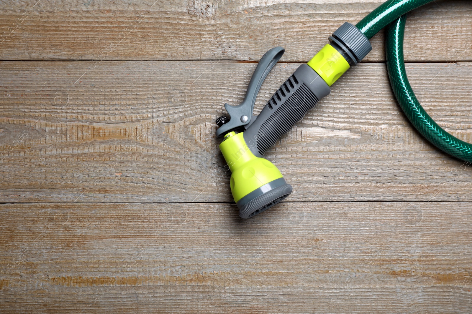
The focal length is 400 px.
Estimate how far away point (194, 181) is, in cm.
39.6
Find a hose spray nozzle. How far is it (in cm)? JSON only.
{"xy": [275, 122], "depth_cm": 36.0}
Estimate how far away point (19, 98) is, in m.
0.402
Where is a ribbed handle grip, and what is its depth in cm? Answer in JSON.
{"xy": [285, 109], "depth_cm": 35.8}
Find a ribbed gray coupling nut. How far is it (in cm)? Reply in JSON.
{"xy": [353, 40], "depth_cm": 35.1}
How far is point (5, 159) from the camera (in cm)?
39.9
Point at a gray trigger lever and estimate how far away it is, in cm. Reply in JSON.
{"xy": [249, 100], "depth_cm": 36.8}
